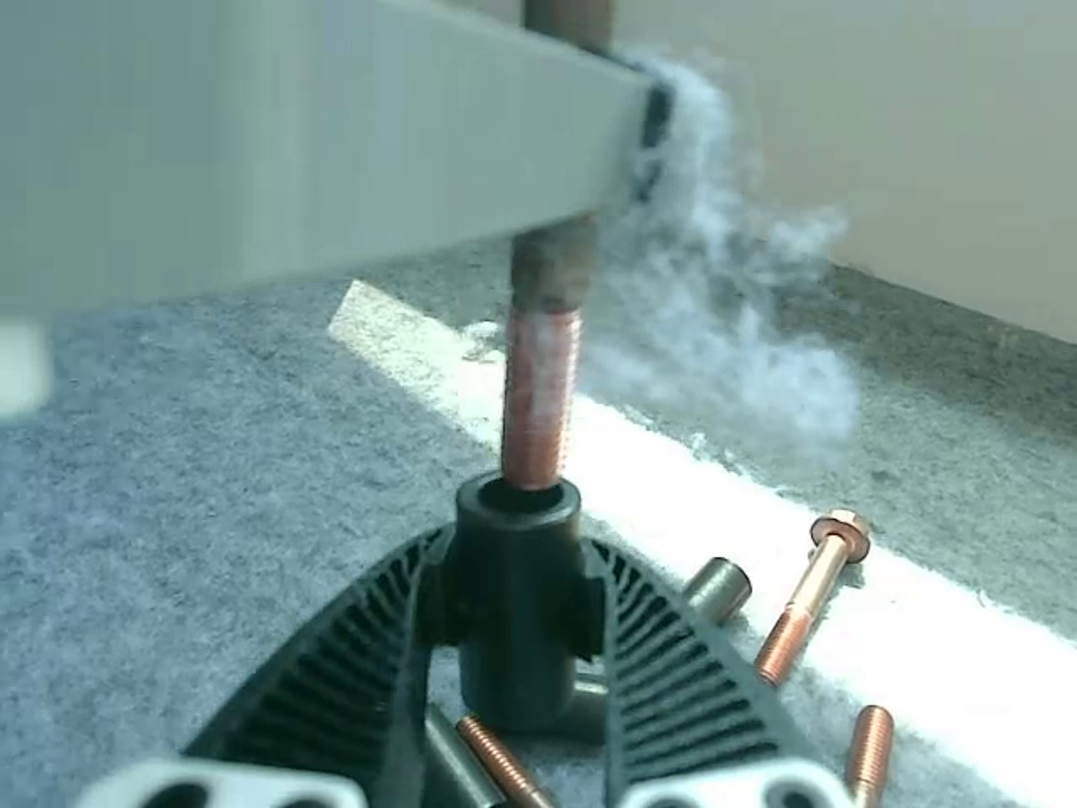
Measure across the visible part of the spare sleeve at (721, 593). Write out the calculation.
Actual span ≈ 1.5 cm
Endpoints: (699, 571), (736, 608)
Apparent span = √((736 - 699)² + (608 - 571)²) = 52 px
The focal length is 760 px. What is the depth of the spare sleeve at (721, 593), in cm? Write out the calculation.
Distance = focal length × actual span / apparent span = 760 × 1.5 / 52 = 21.9 cm
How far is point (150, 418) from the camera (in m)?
0.310
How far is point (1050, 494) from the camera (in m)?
0.299
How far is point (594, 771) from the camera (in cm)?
20.2
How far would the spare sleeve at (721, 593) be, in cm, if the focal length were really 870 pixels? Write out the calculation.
Distance = focal length × actual span / apparent span = 870 × 1.5 / 52 = 25.1 cm
